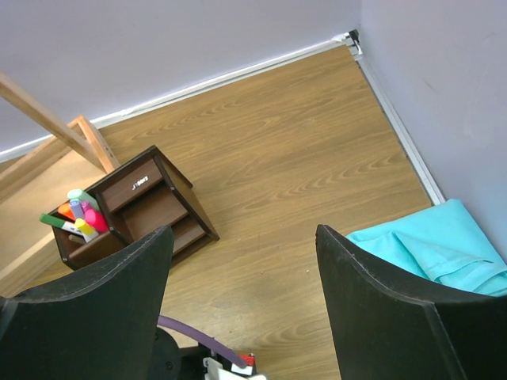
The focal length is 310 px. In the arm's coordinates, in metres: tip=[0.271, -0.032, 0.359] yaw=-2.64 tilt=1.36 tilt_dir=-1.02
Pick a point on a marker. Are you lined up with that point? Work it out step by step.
Marker: pixel (48, 219)
Where the gripper would land, going straight down: (308, 312)
Gap right in the image ≈ -0.342 m
Gap up in the image ≈ 0.118 m
Image right, in the arm's axes = (cos(yaw), sin(yaw)) = (cos(-2.64), sin(-2.64)) = (-0.877, -0.481)
Image up, in the arm's axes = (-sin(yaw), cos(yaw)) = (0.481, -0.877)
Move = gap right * image right + gap up * image up = -0.342 * (-0.877, -0.481) + 0.118 * (0.481, -0.877) = (0.357, 0.061) m
New position = tip + move = (0.271, -0.032) + (0.357, 0.061) = (0.628, 0.029) m
Length of the move = sqrt(0.357^2 + 0.061^2) = 0.362 m
Lined up (within 0.02 m)? 0.362 >= 0.02, so no
